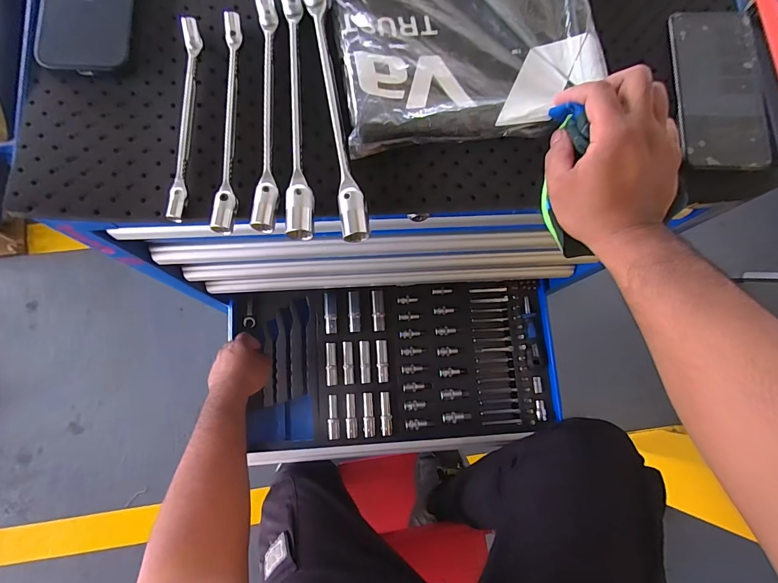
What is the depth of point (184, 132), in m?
0.318
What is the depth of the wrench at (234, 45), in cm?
32.6
